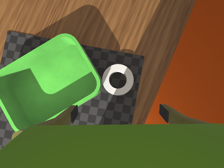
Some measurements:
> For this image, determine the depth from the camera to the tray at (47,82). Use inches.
Around 10.6 in.
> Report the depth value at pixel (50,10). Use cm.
Around 28.0 cm.
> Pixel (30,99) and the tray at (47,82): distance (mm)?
Around 47 mm.
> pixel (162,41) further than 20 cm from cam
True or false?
True.
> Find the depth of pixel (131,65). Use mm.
Around 268 mm.
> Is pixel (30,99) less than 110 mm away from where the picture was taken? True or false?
False.
